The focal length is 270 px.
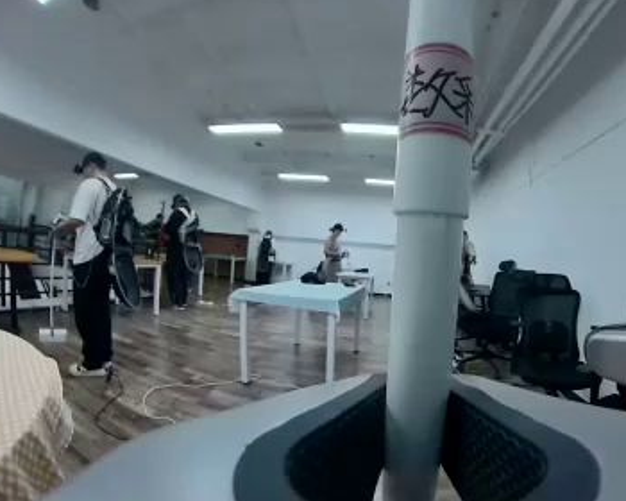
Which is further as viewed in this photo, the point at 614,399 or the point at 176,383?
the point at 176,383

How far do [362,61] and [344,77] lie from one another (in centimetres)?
44.5

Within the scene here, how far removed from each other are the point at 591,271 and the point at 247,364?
9.145ft

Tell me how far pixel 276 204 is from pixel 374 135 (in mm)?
2967

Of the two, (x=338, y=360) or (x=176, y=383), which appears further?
(x=338, y=360)

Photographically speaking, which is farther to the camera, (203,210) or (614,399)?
(203,210)

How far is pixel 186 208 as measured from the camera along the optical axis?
4619 mm

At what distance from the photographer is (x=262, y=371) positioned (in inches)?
94.70

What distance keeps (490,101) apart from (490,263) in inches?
99.18

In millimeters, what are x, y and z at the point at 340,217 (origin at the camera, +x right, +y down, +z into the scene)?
(616, -763, 6252)

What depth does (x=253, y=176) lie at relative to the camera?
23.005 ft

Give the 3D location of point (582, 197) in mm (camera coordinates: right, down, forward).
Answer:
(2109, -438, 1433)

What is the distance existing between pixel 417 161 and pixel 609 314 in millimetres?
2183

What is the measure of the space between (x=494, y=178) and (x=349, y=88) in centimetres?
273.9

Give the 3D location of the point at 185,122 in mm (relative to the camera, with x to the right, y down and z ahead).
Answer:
(-2403, -2217, 4737)

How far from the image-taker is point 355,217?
6.158 meters

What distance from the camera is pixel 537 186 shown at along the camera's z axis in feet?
7.255

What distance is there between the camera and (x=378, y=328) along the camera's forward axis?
12.874 feet

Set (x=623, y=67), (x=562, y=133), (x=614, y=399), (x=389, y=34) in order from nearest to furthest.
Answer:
(x=614, y=399)
(x=623, y=67)
(x=562, y=133)
(x=389, y=34)

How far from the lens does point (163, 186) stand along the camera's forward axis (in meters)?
5.881

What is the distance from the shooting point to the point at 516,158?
2785mm

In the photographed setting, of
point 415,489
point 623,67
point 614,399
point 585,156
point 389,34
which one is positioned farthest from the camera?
point 389,34

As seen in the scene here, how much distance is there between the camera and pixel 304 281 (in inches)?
115.26
